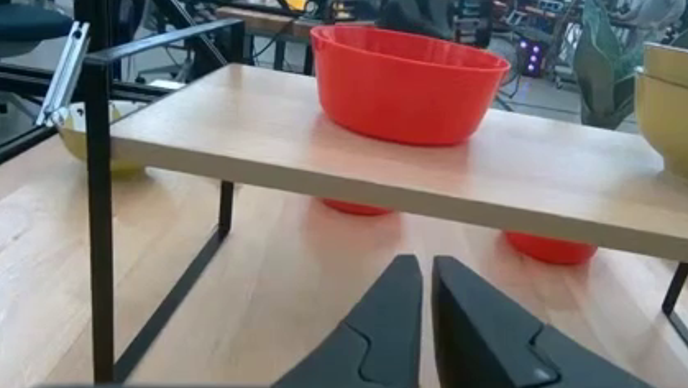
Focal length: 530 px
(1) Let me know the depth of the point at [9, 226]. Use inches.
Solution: ~17.6 in
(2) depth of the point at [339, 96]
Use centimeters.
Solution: ~30.2 cm
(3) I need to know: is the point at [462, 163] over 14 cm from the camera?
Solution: yes
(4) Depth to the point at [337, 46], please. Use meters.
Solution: ~0.288 m
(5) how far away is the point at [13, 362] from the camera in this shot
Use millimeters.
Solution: ~312 mm
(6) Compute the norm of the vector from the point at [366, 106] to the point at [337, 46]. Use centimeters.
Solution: ~3.5 cm
